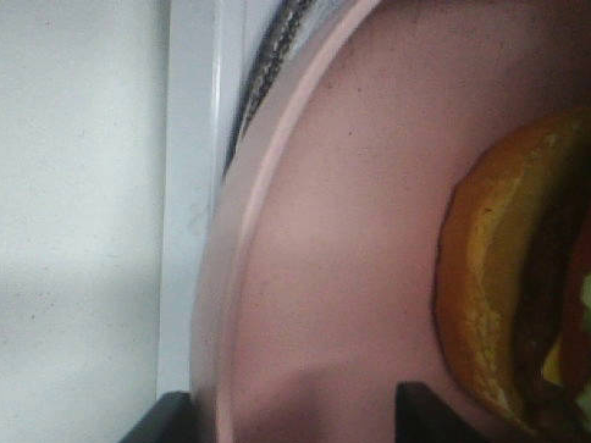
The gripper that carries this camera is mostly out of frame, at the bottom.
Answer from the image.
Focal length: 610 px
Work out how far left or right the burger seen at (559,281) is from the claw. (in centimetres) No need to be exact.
Looks like 7 cm right.
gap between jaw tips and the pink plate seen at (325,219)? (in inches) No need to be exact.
That's about 2 in.
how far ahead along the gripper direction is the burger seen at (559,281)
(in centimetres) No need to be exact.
About 5 cm.
